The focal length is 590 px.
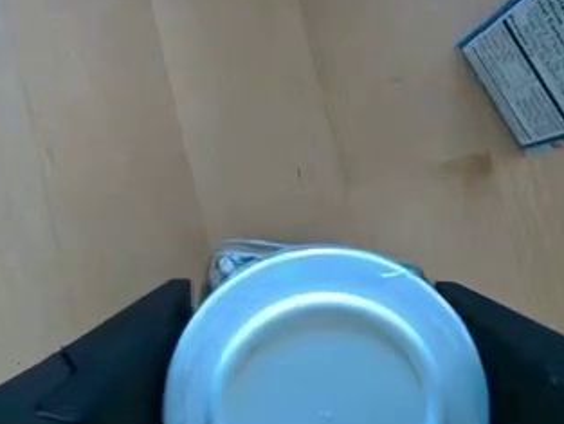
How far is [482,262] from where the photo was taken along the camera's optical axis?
0.621ft

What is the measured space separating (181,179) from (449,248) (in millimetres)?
89

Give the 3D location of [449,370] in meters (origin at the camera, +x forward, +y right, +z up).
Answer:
(0.079, 0.022, -0.021)

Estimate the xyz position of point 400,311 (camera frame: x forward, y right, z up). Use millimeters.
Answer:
(80, 16, -13)

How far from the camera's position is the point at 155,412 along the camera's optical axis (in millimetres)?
81

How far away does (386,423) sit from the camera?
0.078 meters

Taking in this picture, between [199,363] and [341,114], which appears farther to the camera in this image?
[341,114]

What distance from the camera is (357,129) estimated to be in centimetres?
18.9

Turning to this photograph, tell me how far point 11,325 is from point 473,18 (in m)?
0.179

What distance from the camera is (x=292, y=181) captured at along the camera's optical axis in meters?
0.187

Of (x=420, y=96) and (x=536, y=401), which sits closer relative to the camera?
(x=536, y=401)

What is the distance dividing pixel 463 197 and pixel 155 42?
0.366 feet

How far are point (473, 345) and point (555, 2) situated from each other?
0.299ft

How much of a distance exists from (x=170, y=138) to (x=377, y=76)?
0.230 ft

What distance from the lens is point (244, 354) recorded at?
0.253 feet

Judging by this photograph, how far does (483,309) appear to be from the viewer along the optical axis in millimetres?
91

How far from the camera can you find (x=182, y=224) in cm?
18.5

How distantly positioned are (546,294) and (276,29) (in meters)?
0.122

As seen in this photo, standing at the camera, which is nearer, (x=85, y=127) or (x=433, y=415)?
(x=433, y=415)

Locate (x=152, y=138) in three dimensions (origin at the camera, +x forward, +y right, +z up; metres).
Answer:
(0.186, -0.042, 0.024)

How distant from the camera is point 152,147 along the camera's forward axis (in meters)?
0.186
